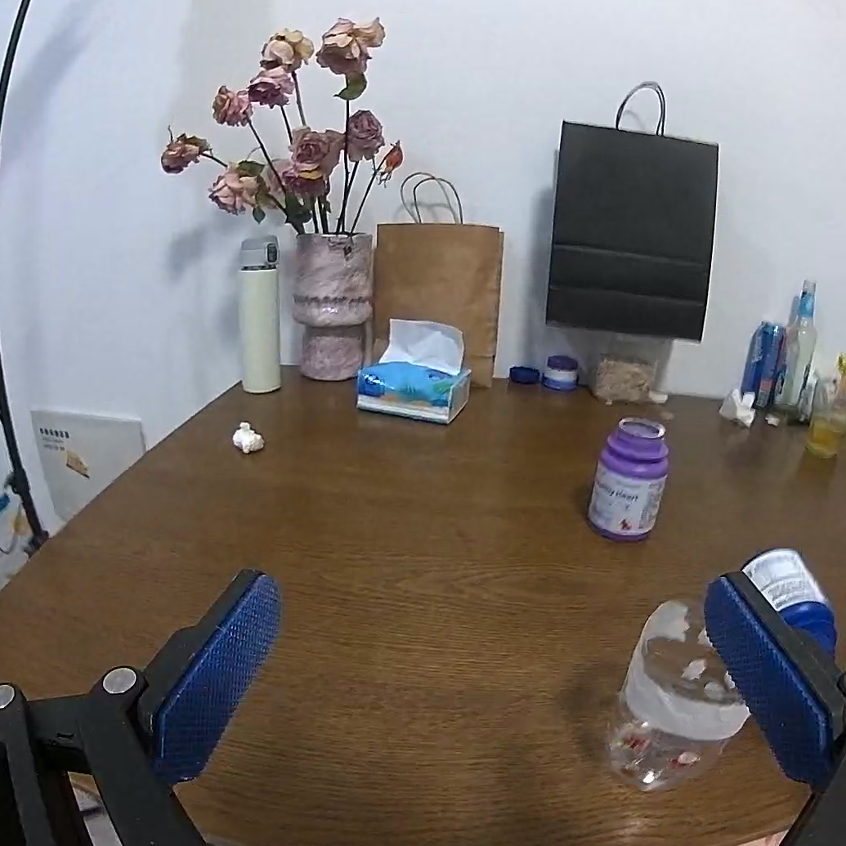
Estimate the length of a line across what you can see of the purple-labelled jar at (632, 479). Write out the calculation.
Real size ~ 6.2 cm
Edges: (597, 472), (665, 486)
Size in the image = sqrt((665 - 597)**2 + (486 - 472)**2) = 69 px
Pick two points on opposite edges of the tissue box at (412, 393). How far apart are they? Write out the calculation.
Real size ~ 7.1 cm
Edges: (410, 417), (415, 365)
Size in the image = sqrt((415 - 410)**2 + (417 - 365)**2) = 52 px
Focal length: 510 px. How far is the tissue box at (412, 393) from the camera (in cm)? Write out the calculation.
Distance from the camera = focal length * real size / size in the image = 510 * 7.1 / 52 = 69.6 cm
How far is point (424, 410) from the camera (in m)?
0.66
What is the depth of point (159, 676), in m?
0.06
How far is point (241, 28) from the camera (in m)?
0.64
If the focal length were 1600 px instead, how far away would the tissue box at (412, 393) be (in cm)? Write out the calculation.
Distance from the camera = focal length * real size / size in the image = 1600 * 7.1 / 52 = 218.5 cm
